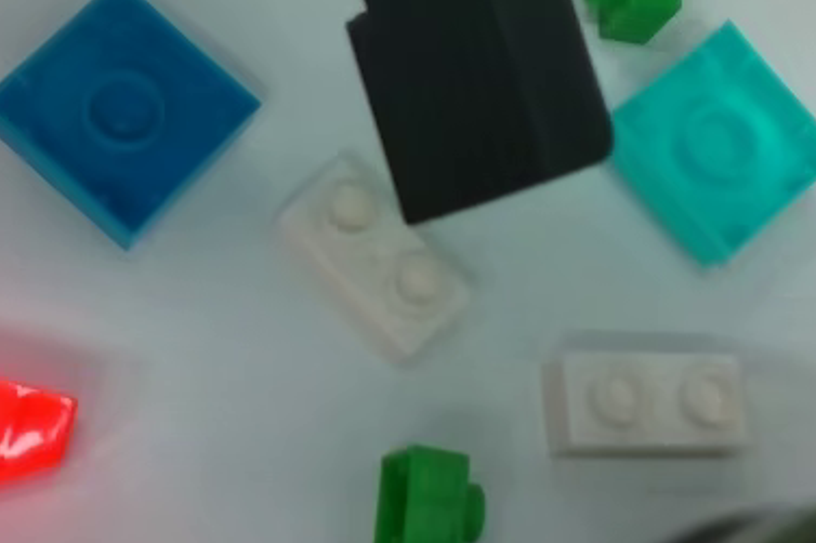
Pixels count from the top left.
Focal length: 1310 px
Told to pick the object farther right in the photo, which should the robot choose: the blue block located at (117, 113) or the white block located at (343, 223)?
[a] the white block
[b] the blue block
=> [a]
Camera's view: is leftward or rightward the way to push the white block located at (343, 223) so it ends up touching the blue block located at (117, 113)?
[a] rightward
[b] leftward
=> [b]
